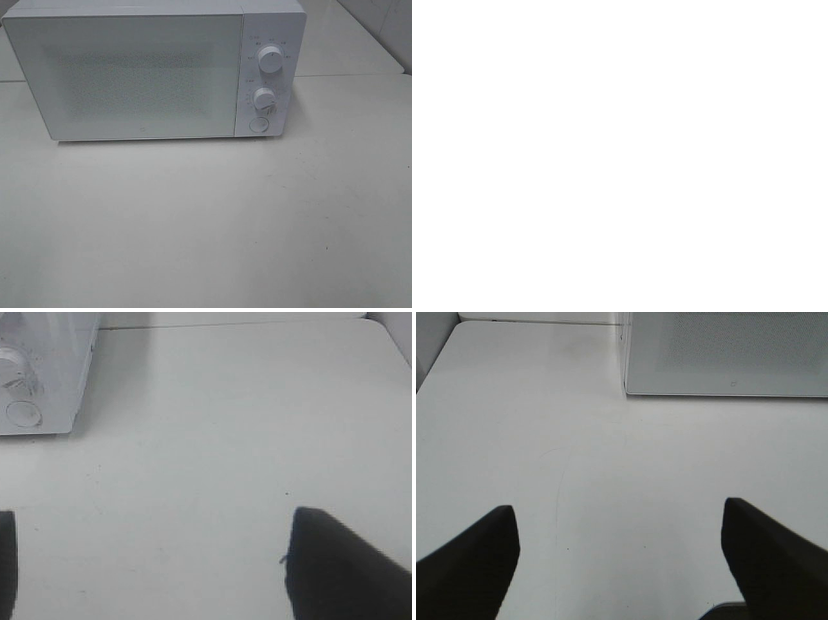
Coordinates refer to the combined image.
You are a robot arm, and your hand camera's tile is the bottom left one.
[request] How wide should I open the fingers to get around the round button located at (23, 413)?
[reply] 0.036 metres
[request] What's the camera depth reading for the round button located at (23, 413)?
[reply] 0.542 metres
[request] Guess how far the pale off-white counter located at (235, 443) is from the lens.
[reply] 0.553 metres
